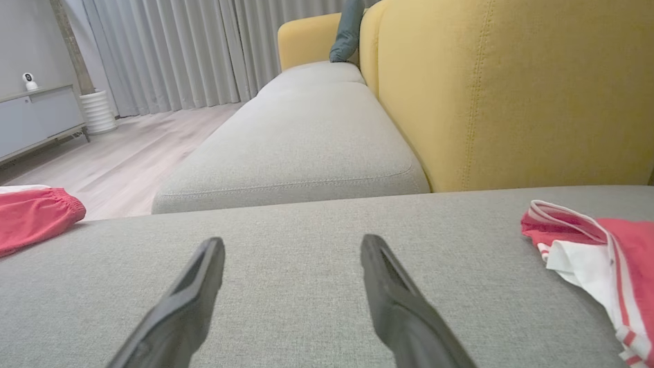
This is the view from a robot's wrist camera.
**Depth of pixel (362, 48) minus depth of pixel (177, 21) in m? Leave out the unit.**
-1.33

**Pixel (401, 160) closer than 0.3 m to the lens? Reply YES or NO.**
NO

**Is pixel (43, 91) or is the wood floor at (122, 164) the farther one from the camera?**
pixel (43, 91)

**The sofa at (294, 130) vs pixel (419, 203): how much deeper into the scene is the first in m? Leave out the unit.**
0.40

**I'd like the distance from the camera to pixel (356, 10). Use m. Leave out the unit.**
2.26

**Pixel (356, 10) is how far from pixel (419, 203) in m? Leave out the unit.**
2.14

